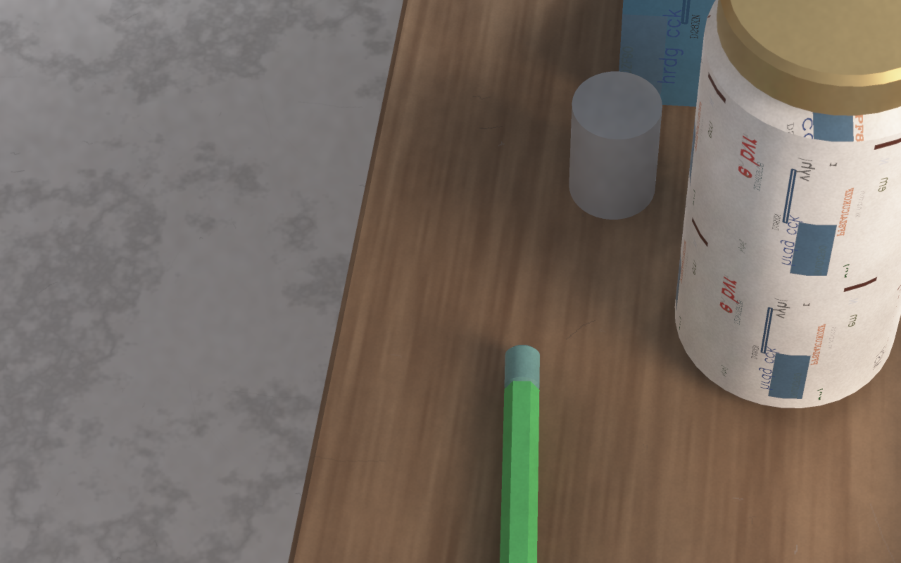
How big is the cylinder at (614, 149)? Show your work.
Real size ~ 4.8 cm
Endpoints: (612, 219), (618, 71)
Size in pixels = sqrt((618 - 612)**2 + (219 - 71)**2) = 148 px
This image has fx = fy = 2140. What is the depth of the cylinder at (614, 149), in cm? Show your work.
Depth = focal length * real size / size in pixels = 2140 * 4.8 / 148 = 69.4 cm
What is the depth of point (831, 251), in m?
0.578
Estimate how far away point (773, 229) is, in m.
0.576
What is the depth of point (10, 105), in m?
1.929
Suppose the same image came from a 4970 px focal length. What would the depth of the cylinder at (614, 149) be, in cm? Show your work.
Depth = focal length * real size / size in pixels = 4970 * 4.8 / 148 = 161.2 cm
